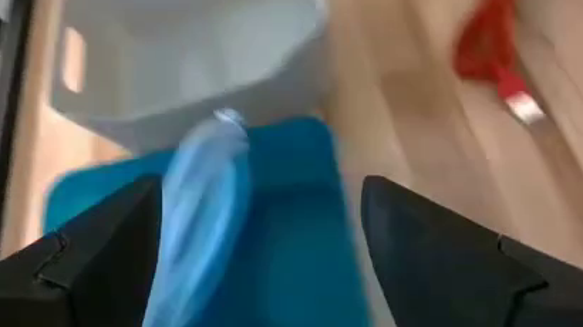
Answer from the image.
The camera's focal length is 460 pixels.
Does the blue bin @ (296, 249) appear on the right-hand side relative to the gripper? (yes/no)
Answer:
yes
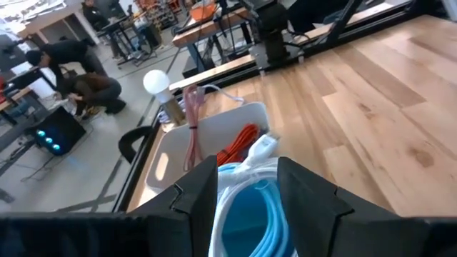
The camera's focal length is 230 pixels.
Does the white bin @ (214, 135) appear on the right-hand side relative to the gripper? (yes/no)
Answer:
no
